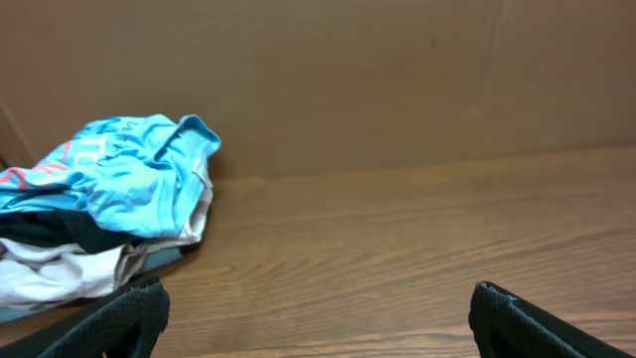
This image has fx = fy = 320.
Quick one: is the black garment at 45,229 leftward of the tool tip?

yes

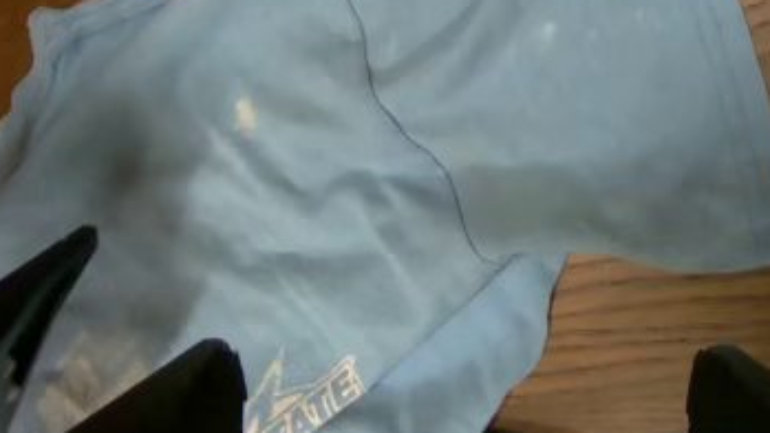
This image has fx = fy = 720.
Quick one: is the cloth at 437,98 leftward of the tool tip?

yes

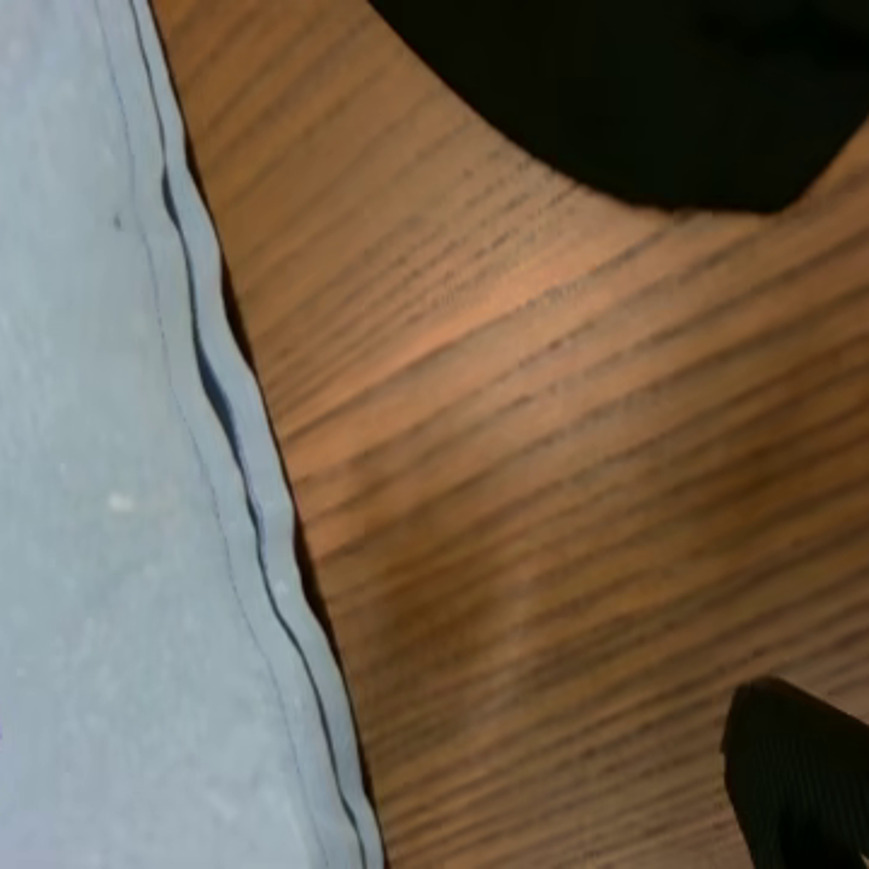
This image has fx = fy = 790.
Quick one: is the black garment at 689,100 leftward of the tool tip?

no

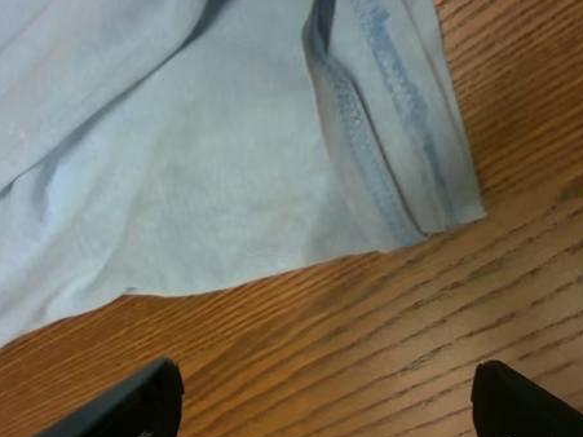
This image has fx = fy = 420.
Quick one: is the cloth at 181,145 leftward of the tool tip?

yes

